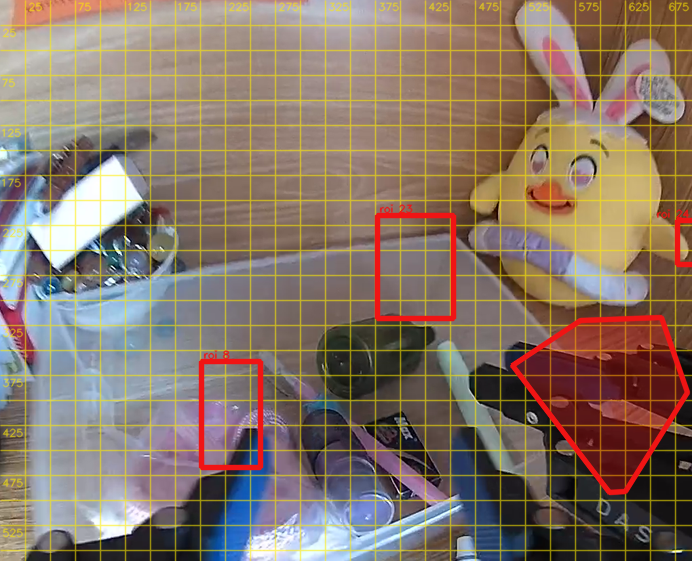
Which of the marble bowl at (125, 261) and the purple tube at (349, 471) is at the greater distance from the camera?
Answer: marble bowl
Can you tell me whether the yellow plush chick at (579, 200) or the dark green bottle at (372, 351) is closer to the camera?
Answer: dark green bottle
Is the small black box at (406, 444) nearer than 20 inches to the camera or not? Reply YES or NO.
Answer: YES.
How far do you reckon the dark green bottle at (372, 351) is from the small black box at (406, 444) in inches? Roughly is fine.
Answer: 2
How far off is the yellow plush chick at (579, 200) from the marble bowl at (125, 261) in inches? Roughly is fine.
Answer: 13
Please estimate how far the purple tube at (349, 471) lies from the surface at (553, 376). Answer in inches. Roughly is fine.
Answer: 4
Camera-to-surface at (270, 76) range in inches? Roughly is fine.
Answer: 11
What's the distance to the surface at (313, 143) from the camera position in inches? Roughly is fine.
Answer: 13
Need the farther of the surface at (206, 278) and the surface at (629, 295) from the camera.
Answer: surface at (629, 295)
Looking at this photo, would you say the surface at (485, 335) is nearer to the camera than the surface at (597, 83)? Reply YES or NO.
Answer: YES.
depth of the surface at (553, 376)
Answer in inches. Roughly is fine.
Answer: 6
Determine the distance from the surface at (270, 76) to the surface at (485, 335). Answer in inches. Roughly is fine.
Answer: 9
